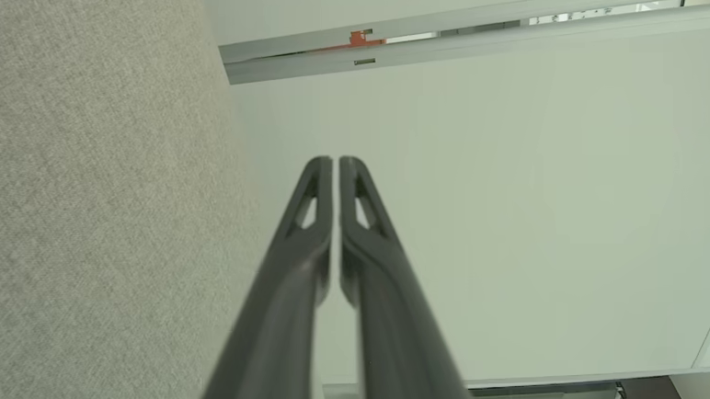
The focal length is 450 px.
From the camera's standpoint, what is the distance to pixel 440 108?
788mm

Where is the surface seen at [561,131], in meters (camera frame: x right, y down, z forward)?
(0.373, -0.124, 0.821)

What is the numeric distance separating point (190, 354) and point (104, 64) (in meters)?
0.184

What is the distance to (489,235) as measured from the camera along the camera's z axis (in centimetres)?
98.4

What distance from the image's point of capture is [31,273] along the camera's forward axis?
0.172m

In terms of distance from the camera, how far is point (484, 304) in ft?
3.694

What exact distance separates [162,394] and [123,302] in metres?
0.065

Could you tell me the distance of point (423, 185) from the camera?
89.6cm

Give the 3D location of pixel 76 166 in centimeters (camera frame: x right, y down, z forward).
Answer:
(-12.8, -1.5, 19.7)

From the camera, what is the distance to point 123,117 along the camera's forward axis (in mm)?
231

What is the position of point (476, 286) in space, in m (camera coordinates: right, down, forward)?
(0.282, 0.196, 1.085)

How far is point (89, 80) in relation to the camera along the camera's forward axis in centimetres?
20.6

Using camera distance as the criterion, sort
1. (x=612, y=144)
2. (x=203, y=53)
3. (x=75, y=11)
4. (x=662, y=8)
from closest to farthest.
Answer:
1. (x=75, y=11)
2. (x=203, y=53)
3. (x=662, y=8)
4. (x=612, y=144)

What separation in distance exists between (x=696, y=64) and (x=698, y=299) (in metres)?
0.611

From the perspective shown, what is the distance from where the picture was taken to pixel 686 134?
822 mm

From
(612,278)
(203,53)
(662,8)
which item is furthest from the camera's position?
(612,278)

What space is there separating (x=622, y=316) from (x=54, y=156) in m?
1.261

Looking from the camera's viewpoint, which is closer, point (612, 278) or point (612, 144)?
point (612, 144)

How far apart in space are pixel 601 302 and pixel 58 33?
120.8cm

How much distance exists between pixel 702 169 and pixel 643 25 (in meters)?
0.341

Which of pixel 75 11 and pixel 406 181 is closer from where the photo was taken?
pixel 75 11

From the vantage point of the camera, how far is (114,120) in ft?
0.731

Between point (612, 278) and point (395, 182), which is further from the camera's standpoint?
point (612, 278)
